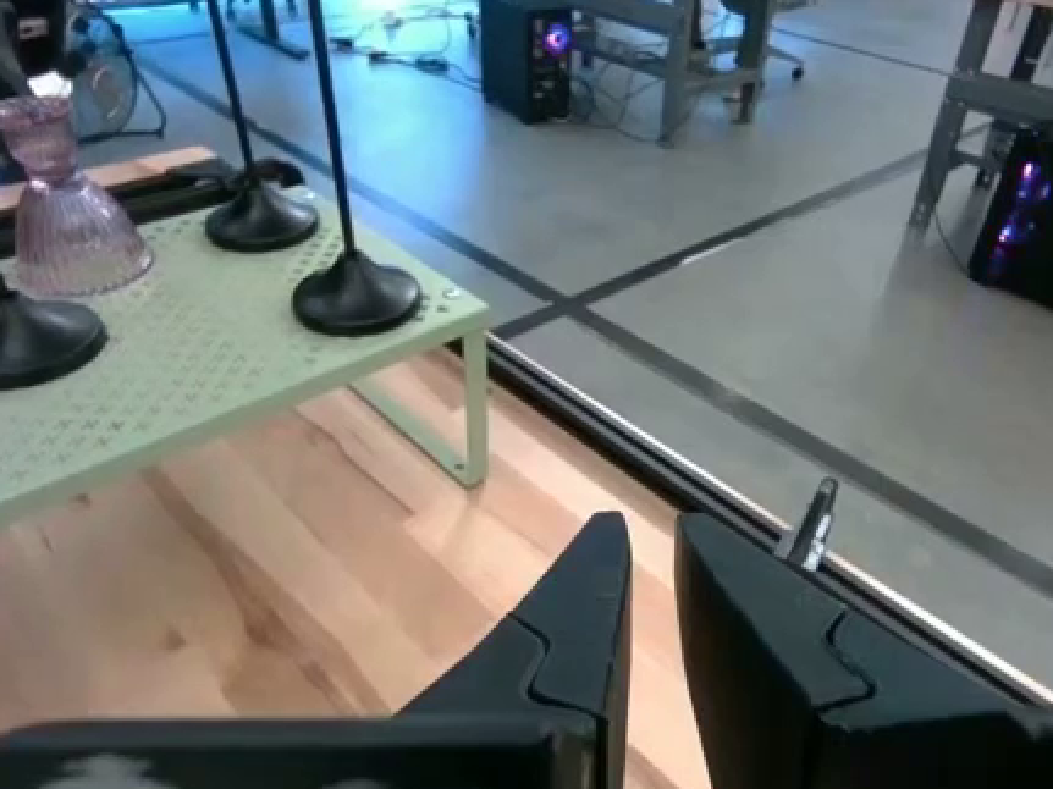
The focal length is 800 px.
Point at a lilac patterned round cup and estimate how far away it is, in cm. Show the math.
Position in the image: (84, 252)
Endpoints: (53, 98), (88, 293)
Apparent size = sqrt((88 - 53)^2 + (293 - 98)^2) = 198 px
Actual size: about 10.0 cm
Distance from the camera = focal length * actual size / apparent size = 800 * 10.0 / 198 = 40.4 cm
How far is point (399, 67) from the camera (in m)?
4.17
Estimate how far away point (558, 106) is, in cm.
356.0
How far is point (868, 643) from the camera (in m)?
0.07
